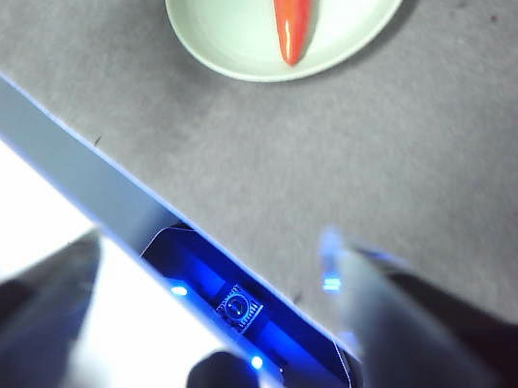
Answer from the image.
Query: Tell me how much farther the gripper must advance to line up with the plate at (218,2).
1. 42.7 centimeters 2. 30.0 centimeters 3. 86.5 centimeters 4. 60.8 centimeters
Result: 2. 30.0 centimeters
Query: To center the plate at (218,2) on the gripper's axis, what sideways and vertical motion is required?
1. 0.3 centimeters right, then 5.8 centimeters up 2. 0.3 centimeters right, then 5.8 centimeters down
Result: 1. 0.3 centimeters right, then 5.8 centimeters up
